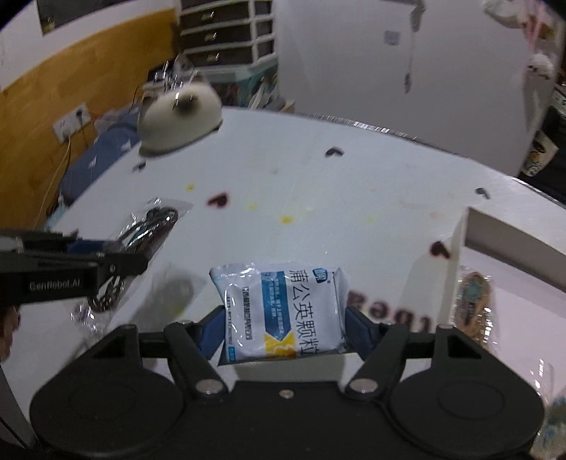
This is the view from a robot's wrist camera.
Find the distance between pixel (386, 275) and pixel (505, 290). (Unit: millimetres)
It's about 162 mm.

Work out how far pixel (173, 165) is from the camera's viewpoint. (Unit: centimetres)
Approximately 42.0 cm.

